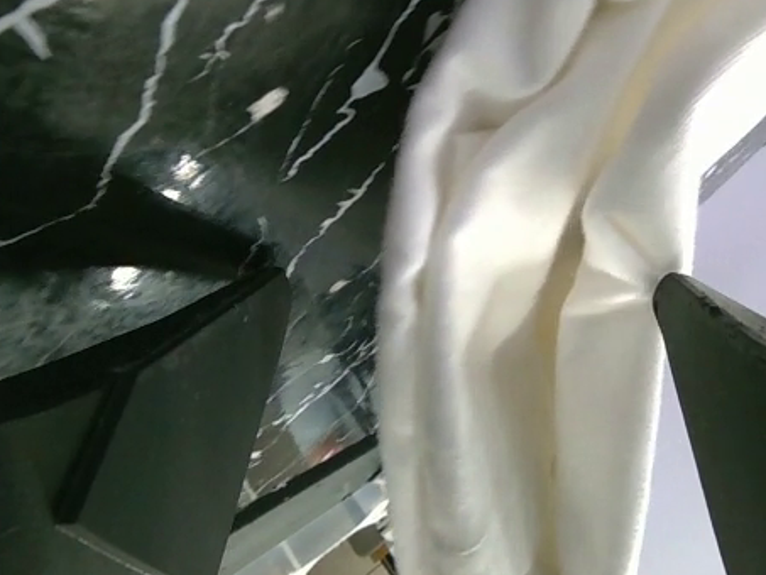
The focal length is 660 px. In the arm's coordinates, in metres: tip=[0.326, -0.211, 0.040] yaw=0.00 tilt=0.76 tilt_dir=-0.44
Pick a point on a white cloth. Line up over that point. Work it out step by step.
White cloth: at (619, 46)
Going straight down, the gripper lands at: (469, 282)
Gap right in the picture: about 0.039 m
Gap up in the picture: about 0.049 m
Picture right, in the arm's axes = (cos(yaw), sin(yaw)) = (cos(0.00), sin(0.00)) = (1.000, 0.000)
Picture up, in the arm's axes = (-sin(yaw), cos(yaw)) = (0.000, 1.000)
Move = gap right * picture right + gap up * picture up = 0.039 * (1.000, 0.000) + 0.049 * (0.000, 1.000) = (0.039, 0.049) m
Goal = tip + move = (0.326, -0.211) + (0.039, 0.049) = (0.365, -0.162) m
Length of the move = sqrt(0.039^2 + 0.049^2) = 0.063 m
Lined up to begin with (within 0.02 m)? 0.063 >= 0.02, so no
